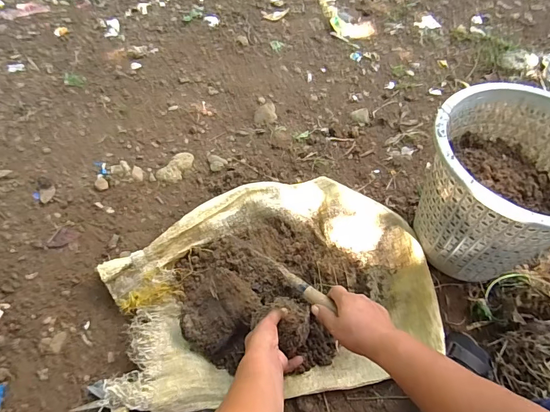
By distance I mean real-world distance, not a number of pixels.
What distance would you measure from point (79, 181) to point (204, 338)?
52.2 cm

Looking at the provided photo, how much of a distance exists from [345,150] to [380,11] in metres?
0.718

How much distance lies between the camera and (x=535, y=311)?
25.92 inches

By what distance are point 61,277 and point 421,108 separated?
0.966 metres

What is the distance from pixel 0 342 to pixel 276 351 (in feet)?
1.860

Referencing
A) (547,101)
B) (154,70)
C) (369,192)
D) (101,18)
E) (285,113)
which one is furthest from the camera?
(101,18)

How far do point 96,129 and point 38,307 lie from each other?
469 millimetres

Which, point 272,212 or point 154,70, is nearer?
point 272,212

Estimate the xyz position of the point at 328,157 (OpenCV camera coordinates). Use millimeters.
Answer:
(134, -121, 938)

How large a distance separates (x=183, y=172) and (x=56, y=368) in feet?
1.538

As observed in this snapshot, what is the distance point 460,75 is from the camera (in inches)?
44.33

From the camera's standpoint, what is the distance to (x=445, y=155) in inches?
21.35

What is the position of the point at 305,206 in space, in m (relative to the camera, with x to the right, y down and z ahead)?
(0.070, 0.002, 0.850)

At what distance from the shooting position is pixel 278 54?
1.203m

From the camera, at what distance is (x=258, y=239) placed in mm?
786

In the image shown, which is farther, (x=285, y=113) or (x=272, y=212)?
(x=285, y=113)

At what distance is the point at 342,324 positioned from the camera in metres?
0.488

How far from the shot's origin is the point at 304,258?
29.65 inches

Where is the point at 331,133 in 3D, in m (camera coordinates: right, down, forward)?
(0.151, -0.189, 0.985)

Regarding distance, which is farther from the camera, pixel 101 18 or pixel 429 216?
pixel 101 18

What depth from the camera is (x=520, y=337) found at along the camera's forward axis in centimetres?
64.3

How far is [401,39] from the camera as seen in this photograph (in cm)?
124.8

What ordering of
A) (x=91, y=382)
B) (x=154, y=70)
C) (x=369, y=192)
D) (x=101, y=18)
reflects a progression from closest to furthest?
(x=91, y=382) < (x=369, y=192) < (x=154, y=70) < (x=101, y=18)
